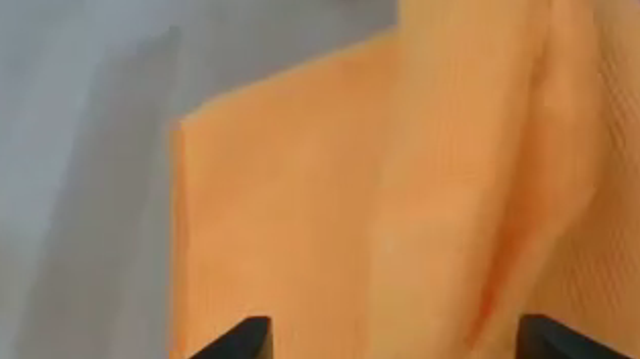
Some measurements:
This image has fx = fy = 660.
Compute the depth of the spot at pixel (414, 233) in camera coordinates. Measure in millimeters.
Roughly 152 mm
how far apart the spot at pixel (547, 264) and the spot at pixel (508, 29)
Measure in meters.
Roughly 0.062 m
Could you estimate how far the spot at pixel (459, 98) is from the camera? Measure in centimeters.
Roughly 16.6 cm
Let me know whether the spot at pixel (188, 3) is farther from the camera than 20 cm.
Yes
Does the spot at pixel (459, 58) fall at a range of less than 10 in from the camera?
Yes
